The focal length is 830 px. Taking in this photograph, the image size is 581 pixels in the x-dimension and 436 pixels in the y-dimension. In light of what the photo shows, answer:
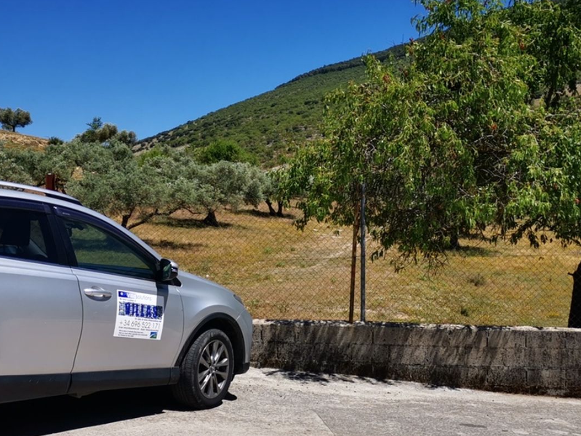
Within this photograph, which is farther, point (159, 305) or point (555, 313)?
point (555, 313)

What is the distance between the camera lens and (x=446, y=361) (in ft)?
31.2

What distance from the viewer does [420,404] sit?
27.7ft

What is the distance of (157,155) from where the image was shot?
3558 centimetres

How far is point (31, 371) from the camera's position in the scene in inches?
226

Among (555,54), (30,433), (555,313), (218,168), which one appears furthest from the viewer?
(218,168)

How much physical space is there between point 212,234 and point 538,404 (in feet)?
40.8

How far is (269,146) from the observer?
59875 millimetres

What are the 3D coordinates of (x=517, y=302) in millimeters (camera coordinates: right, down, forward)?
(4201, 1561, 15243)

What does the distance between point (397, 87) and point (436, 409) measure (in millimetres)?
3397

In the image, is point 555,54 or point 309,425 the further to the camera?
point 555,54

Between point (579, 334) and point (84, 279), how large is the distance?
5873mm

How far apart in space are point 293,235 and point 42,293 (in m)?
9.68

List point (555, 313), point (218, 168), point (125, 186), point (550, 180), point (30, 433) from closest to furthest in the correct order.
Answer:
point (30, 433), point (550, 180), point (555, 313), point (125, 186), point (218, 168)

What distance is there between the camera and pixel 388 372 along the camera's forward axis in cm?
959

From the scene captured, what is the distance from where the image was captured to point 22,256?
5919 millimetres

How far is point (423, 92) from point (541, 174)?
64.2 inches

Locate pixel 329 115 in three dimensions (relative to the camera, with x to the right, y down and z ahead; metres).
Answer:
(0.46, -1.20, 9.86)

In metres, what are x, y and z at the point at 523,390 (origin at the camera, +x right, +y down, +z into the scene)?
(2.69, 1.98, 9.40)

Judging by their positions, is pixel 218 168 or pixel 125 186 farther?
pixel 218 168

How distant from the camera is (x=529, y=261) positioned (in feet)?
49.7

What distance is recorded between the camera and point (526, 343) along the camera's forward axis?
9406mm

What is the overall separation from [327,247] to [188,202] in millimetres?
8757
